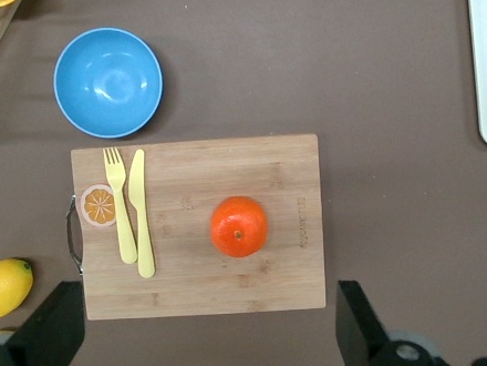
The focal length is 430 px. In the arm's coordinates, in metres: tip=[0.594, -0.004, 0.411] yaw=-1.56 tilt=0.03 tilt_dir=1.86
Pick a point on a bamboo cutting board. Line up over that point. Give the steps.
Bamboo cutting board: at (202, 190)
Going straight down, the gripper lands at: (240, 145)
Gap right in the image ≈ -0.053 m
Gap up in the image ≈ -0.059 m
Image right, in the arm's axes = (cos(yaw), sin(yaw)) = (cos(-1.56), sin(-1.56)) = (0.011, -1.000)
Image up, in the arm's axes = (-sin(yaw), cos(yaw)) = (1.000, 0.011)
Move = gap right × image right + gap up × image up = -0.053 × (0.011, -1.000) + (-0.059) × (1.000, 0.011) = (-0.060, 0.052) m
Goal = tip + move = (0.594, -0.004) + (-0.060, 0.052) = (0.534, 0.048) m
Length of the move = √((-0.060)² + 0.052²) = 0.079 m
Lined up already (within 0.02 m)? 0.079 ≥ 0.02, so no
